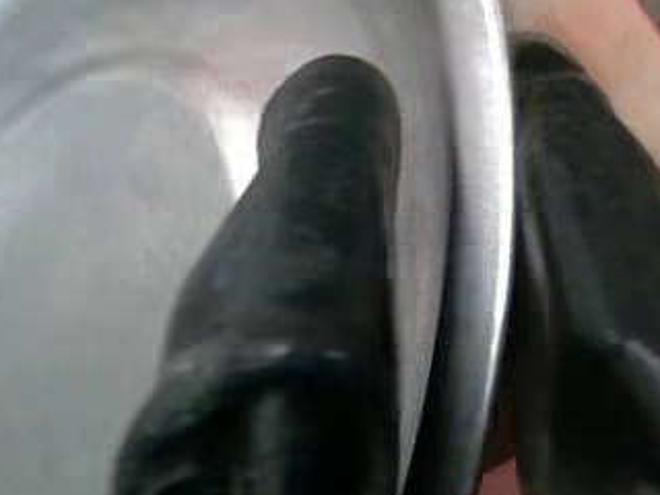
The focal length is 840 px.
From the viewpoint of this photo, pixel <118, 304> is 14.6 cm away.
Pixel <196, 194> appears at a camera distance of 14.2 cm.
The camera's distance to the plate @ <7, 95> comes out to 18.3 cm.
